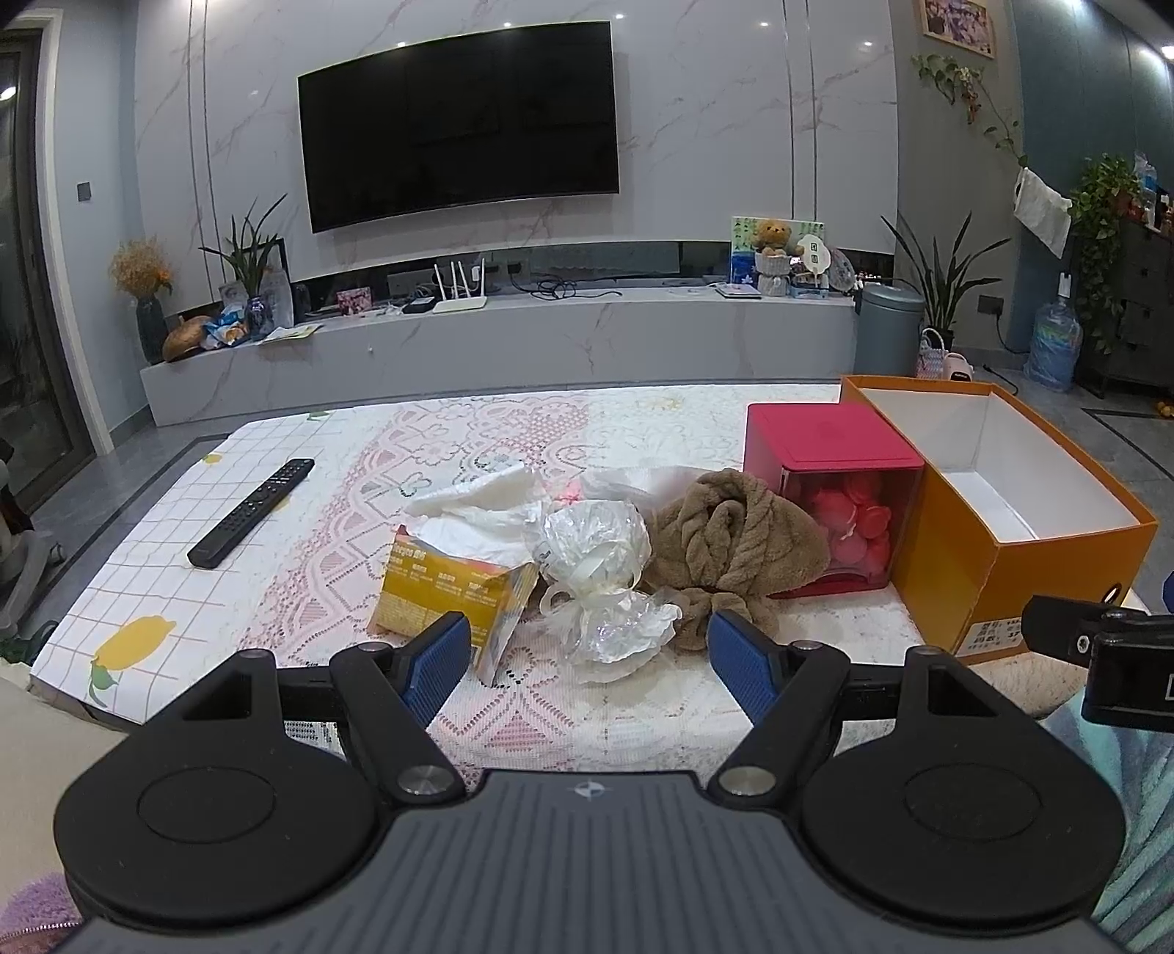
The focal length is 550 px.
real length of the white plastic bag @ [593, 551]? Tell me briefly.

Estimated 0.109 m.

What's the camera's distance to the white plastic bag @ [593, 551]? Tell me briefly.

Depth: 0.307 m.

